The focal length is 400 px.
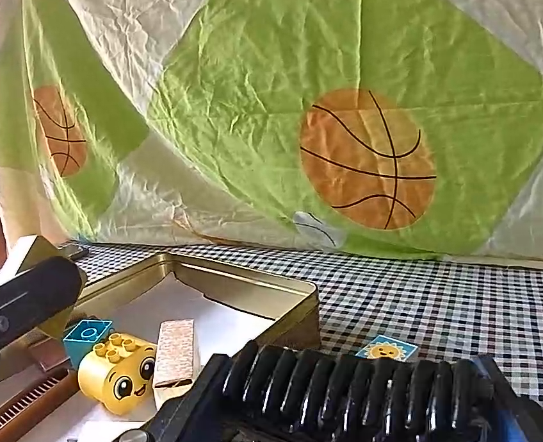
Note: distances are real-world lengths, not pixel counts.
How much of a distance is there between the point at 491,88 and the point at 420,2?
12.2 centimetres

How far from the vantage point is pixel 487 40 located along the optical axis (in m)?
0.34

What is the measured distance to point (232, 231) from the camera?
55.5 cm

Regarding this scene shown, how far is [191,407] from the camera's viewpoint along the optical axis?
88mm

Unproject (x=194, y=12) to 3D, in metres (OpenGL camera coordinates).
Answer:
(-0.110, 0.268, -0.455)

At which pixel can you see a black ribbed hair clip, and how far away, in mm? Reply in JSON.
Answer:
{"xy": [351, 392], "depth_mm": 88}

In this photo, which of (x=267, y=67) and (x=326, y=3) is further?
(x=267, y=67)

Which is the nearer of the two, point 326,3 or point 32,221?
point 326,3

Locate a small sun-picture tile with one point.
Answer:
(384, 350)

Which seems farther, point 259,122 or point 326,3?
point 259,122

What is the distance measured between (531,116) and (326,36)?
0.789 feet

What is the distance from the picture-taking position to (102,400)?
225mm

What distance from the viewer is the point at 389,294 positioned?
382 millimetres

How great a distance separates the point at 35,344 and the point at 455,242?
17.51 inches

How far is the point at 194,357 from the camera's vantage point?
0.24 meters

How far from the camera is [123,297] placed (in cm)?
37.3

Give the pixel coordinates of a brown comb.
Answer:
[24,407]

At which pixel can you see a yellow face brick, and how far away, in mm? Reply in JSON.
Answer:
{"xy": [119, 371], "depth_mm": 234}

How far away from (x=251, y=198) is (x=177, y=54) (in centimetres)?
21.8

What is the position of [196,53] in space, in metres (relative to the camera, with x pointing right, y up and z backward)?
(-0.103, 0.213, -0.469)
